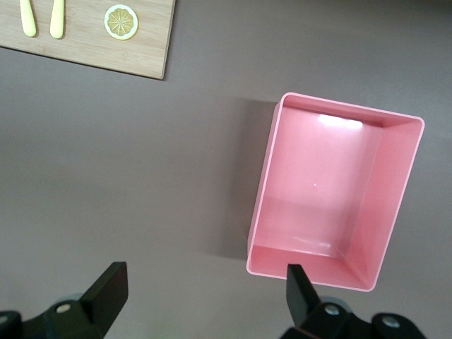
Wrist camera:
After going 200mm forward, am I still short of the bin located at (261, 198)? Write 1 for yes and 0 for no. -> 1
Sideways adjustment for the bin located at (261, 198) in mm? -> 71 to the right
